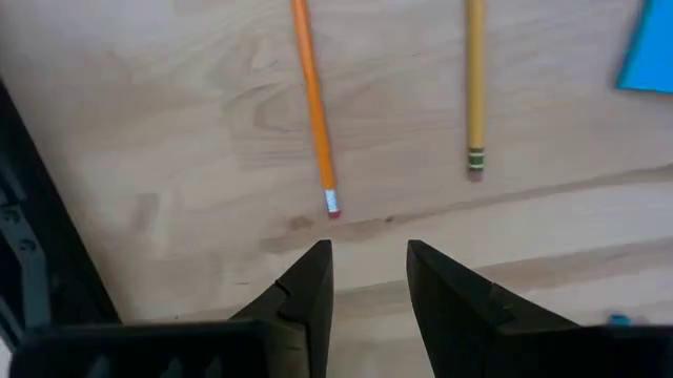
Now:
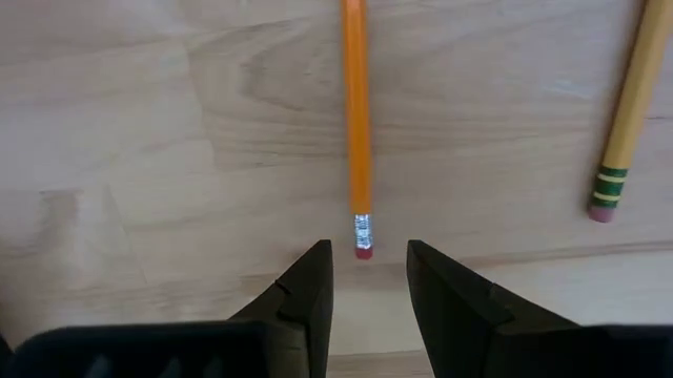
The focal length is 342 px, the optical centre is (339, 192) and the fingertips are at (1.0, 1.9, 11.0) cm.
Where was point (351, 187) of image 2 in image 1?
[321, 174]
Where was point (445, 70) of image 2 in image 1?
[367, 101]
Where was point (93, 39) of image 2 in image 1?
[166, 104]
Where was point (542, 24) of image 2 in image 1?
[415, 71]
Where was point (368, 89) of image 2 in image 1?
[324, 115]
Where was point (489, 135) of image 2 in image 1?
[399, 135]
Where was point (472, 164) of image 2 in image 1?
[393, 153]
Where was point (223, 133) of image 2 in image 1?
[244, 150]
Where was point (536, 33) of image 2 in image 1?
[413, 75]
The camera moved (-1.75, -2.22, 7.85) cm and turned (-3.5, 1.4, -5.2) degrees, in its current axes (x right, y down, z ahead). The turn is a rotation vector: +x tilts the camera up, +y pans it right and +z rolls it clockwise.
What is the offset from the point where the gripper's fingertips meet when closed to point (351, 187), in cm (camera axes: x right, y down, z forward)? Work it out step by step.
Same point in image 1: (321, 174)
Lens distortion: small
With the camera's turn undone = (321, 174) rotated by (3.5, -1.4, 5.2) degrees = (315, 151)
Shift in x = 315 - 351 = -36 px
Pixels from centre = 315 - 339 = -24 px
Depth = (focal length * move right - pixels from centre * move ahead) / shift = (342 * (-1.75) - (-24) * 7.85) / (-36) = (-598.5 - (-188.4)) / (-36) = -410.1 / (-36) = 11.4 cm
Right of the camera = (x - centre x) * depth / focal length = (351 - 339) * 11.4 / 342 = 0.4 cm
Down from the camera = (y - centre y) * depth / focal length = (187 - 192) * 11.4 / 342 = -0.2 cm
Offset = (right, down, depth) - fingertips = (0.4, -0.2, 11.4) - (1.0, 1.9, 11.0) = (-0.6, -2.1, 0.4) cm
Between the fingers? maybe
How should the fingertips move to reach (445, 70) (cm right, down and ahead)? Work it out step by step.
Same point in image 1: (367, 101)
Lens distortion: small
With the camera's turn undone = (367, 101) rotated by (3.5, -1.4, 5.2) degrees = (368, 81)
Shift in x = 368 - 445 = -77 px
Pixels from centre = 368 - 339 = 29 px
Depth = (focal length * move right - pixels from centre * move ahead) / shift = (342 * (-1.75) - 29 * 7.85) / (-77) = (-598.5 - 227.65) / (-77) = -826.15 / (-77) = 10.7 cm
Right of the camera = (x - centre x) * depth / focal length = (445 - 339) * 10.7 / 342 = 3.3 cm
Down from the camera = (y - centre y) * depth / focal length = (70 - 192) * 10.7 / 342 = -3.8 cm
Offset = (right, down, depth) - fingertips = (3.3, -3.8, 10.7) - (1.0, 1.9, 11.0) = (2.3, -5.7, -0.3) cm
Between the fingers? no
